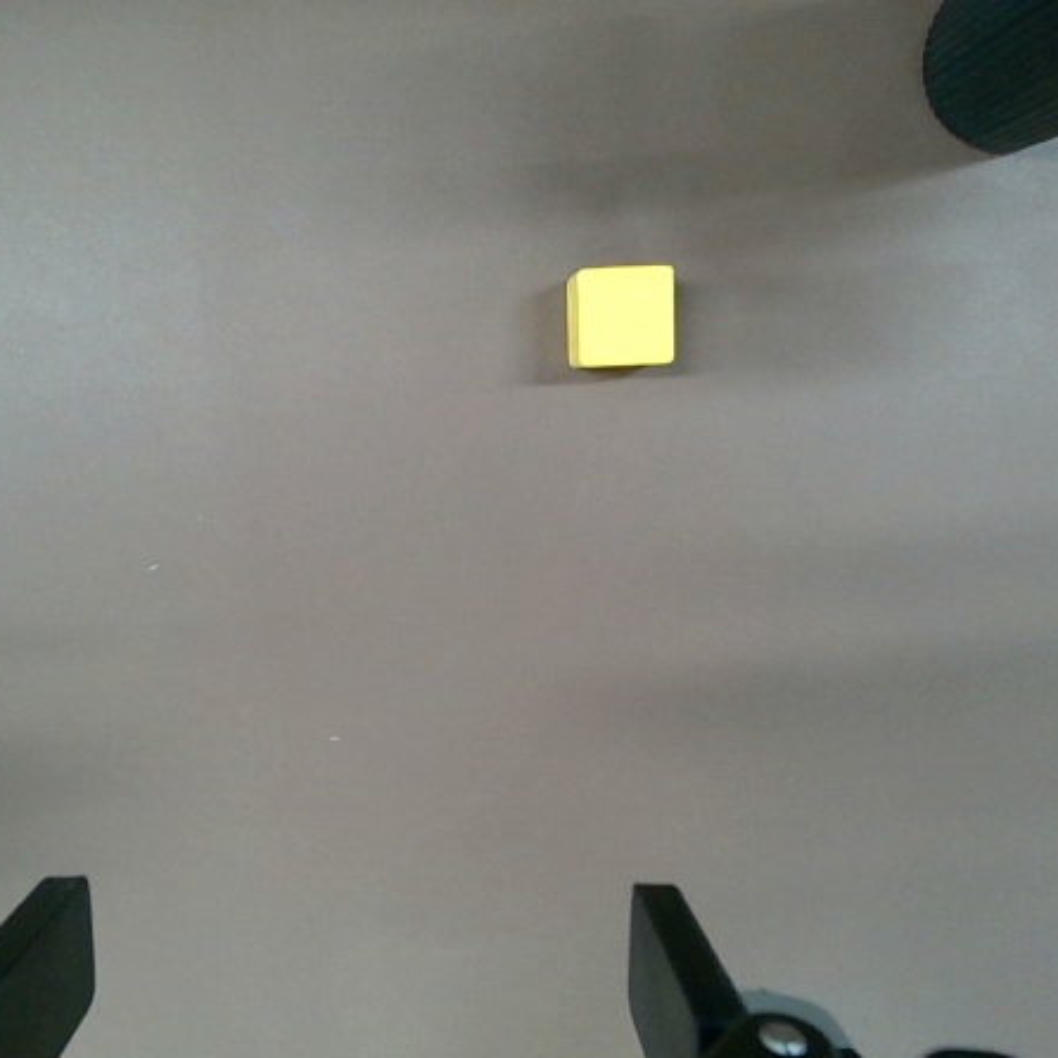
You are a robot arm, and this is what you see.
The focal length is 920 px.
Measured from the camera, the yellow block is 0.468 m away.
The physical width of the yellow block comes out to 0.054 m.
